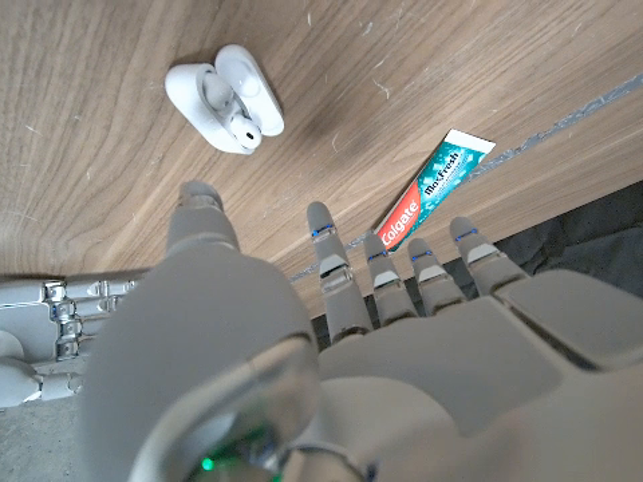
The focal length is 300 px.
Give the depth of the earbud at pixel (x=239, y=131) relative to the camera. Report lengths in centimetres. The camera is 19.5 cm from the earbud at pixel (x=239, y=131).
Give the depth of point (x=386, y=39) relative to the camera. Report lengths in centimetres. The camera is 18.3 cm from point (x=386, y=39).
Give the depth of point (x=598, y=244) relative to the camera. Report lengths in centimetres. The camera is 43.7 cm from point (x=598, y=244).
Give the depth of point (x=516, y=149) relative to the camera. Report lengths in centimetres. The camera is 29.8 cm from point (x=516, y=149).
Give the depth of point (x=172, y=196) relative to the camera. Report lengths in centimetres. The camera is 27.9 cm from point (x=172, y=196).
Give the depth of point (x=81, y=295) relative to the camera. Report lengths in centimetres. The camera is 36.8 cm from point (x=81, y=295).
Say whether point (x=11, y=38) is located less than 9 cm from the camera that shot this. no
